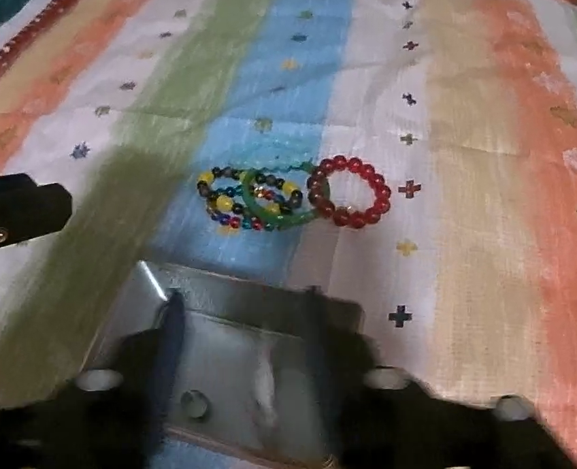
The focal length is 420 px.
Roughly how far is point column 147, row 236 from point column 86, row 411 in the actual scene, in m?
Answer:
Roughly 0.266 m in a straight line.
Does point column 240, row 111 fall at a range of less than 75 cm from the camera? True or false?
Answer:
true
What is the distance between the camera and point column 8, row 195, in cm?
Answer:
It's roughly 11.8 cm from the lens.
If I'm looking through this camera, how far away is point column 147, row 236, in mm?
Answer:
Its depth is about 330 mm.
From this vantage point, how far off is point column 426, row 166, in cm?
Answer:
Depth: 35.2 cm.
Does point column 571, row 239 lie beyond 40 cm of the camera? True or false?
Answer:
false
